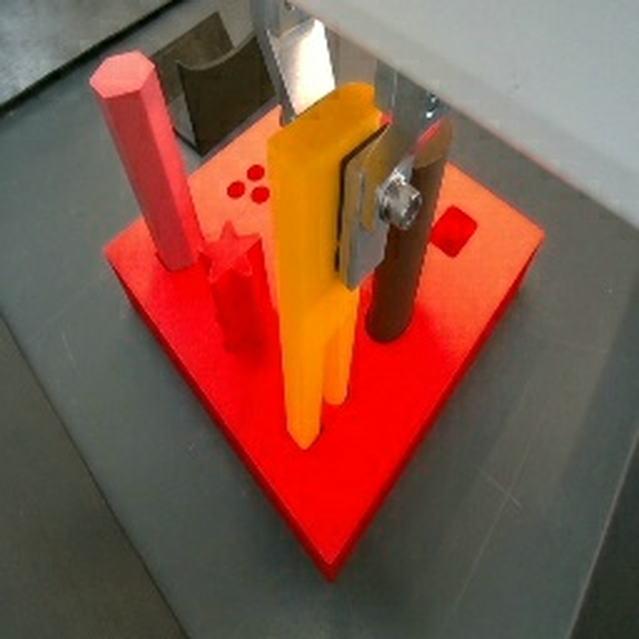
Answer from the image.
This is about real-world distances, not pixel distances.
est. distance the spot at (x=537, y=572) to the spot at (x=93, y=180) ... 44.7 cm
excess range of the spot at (x=93, y=180) relative to the spot at (x=113, y=335) ... 8.1 cm
distance between the spot at (x=113, y=335) and the spot at (x=128, y=333) ... 1.2 cm
distance the spot at (x=48, y=73) to the spot at (x=325, y=393) ... 47.8 cm
